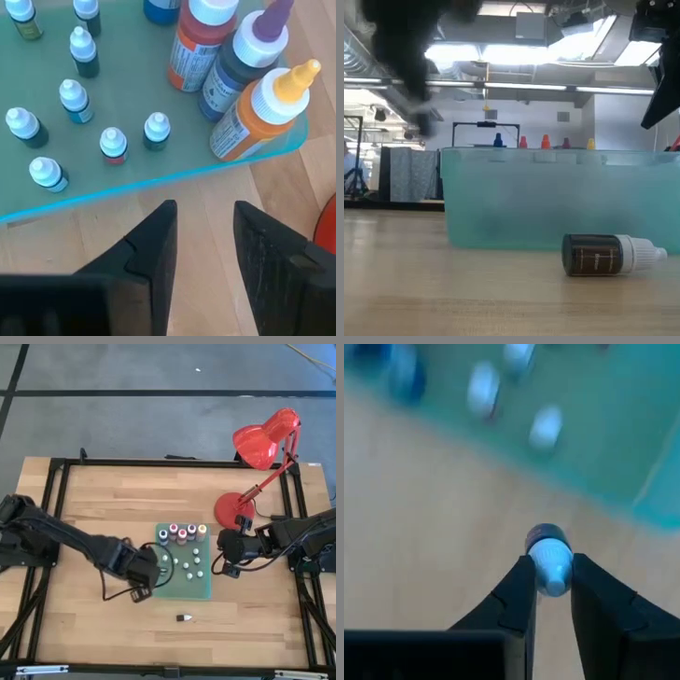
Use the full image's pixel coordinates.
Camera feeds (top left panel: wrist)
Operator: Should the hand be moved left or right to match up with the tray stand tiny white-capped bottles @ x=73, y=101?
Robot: left
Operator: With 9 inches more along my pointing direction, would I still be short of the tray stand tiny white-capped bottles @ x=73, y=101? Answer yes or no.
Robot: no
